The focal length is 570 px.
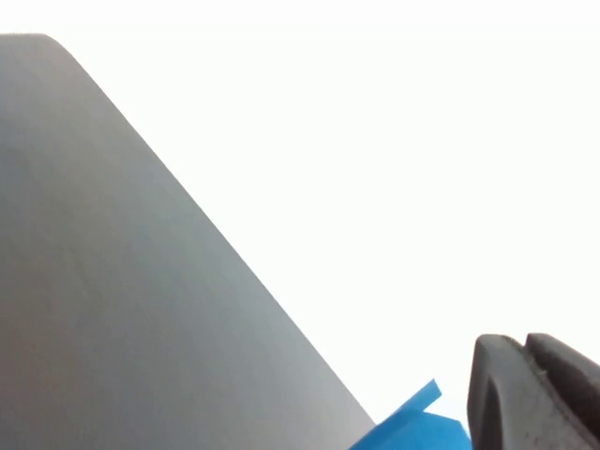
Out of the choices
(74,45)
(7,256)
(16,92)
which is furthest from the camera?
(74,45)

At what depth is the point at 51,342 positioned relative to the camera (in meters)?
0.262

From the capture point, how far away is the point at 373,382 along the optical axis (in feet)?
2.371

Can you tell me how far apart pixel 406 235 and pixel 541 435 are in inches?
23.44

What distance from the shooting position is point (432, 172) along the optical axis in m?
0.644

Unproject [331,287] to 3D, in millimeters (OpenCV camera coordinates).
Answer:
(35, 67, 682)

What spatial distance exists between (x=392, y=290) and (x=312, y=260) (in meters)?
0.104

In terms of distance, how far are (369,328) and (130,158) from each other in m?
0.350

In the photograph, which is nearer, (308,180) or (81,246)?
(81,246)

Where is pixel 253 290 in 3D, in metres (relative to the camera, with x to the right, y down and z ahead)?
(-0.052, 0.064, 0.614)

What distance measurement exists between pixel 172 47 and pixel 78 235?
0.313 m

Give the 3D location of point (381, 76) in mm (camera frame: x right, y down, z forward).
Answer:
(84, -165, 611)

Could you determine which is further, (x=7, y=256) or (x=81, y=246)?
(x=81, y=246)

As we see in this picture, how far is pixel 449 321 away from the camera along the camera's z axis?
0.701 m

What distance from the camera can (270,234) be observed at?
2.161 feet

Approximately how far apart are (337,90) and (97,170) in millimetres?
280

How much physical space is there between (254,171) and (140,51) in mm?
170

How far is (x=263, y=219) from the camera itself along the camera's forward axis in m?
0.653

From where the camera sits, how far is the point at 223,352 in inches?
16.91

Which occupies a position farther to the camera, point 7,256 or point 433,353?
point 433,353

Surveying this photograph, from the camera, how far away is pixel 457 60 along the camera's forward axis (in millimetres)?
608

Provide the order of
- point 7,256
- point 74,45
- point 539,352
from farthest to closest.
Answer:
point 74,45 → point 7,256 → point 539,352

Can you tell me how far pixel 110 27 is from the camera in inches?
23.18
